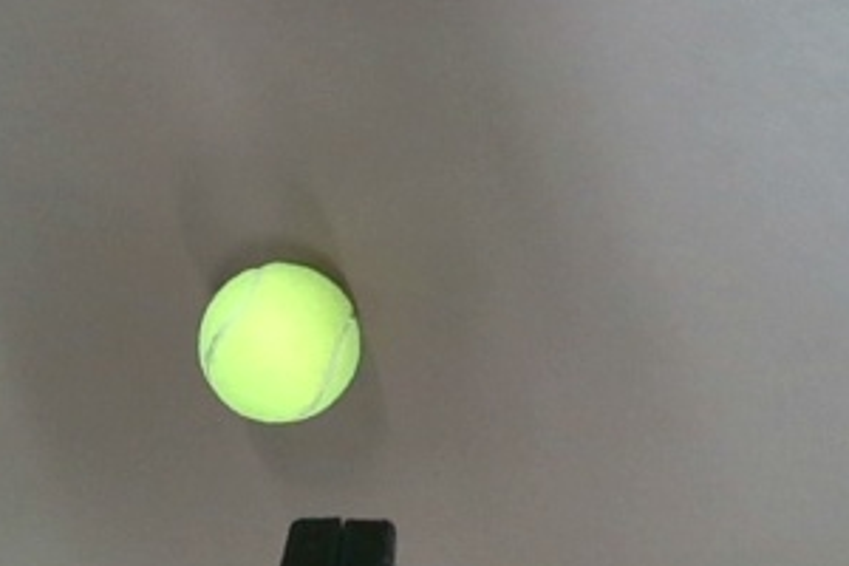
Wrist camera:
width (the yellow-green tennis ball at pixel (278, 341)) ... 61 mm
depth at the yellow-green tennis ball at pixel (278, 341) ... 403 mm
